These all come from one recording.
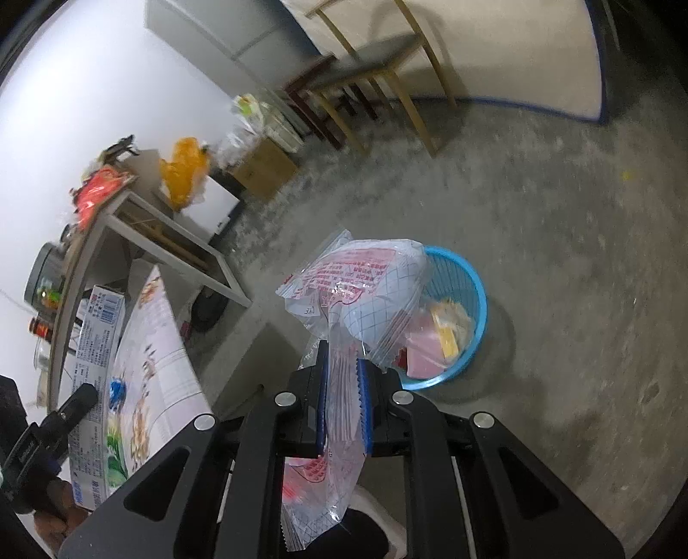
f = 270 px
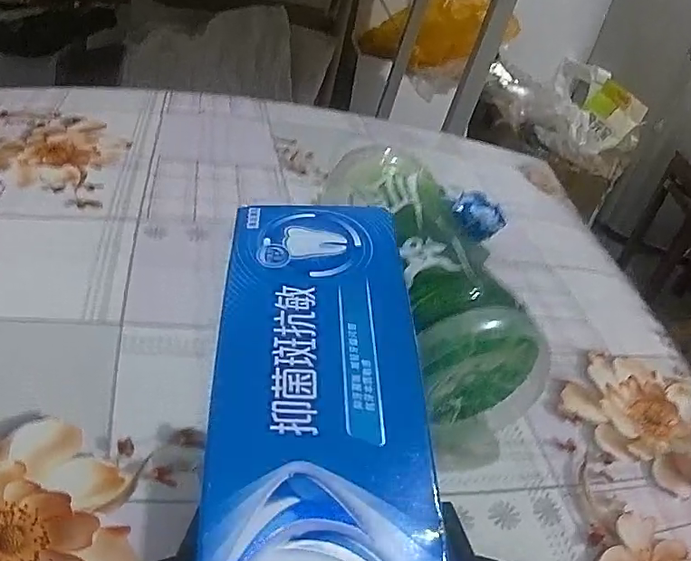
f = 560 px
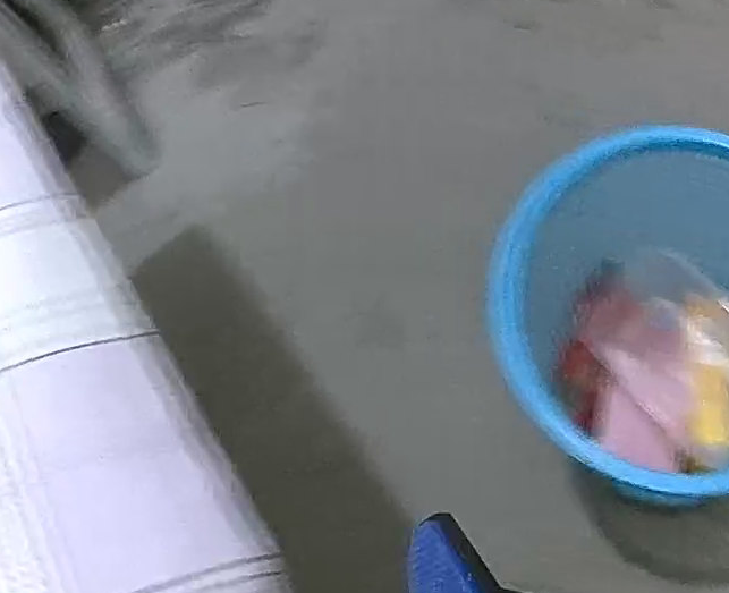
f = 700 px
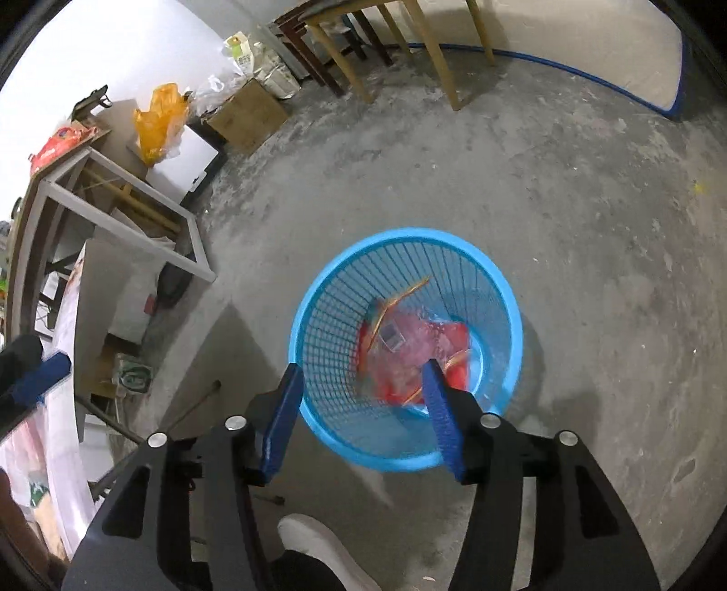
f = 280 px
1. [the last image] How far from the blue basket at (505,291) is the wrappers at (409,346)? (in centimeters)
approx. 20 centimeters
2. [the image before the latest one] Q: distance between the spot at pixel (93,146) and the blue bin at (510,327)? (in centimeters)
approx. 91 centimeters
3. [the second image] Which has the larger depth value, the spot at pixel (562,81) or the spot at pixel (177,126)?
the spot at pixel (562,81)
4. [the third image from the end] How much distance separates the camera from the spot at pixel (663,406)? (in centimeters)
approx. 32 centimeters
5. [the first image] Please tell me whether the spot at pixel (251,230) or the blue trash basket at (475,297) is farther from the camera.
the spot at pixel (251,230)
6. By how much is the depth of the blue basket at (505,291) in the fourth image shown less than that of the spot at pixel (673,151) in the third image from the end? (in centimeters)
142 centimeters
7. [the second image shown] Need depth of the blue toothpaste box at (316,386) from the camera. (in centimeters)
approx. 12 centimeters
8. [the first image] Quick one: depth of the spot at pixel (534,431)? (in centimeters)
approx. 36 centimeters
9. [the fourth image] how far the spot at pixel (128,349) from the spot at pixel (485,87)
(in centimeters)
approx. 189 centimeters
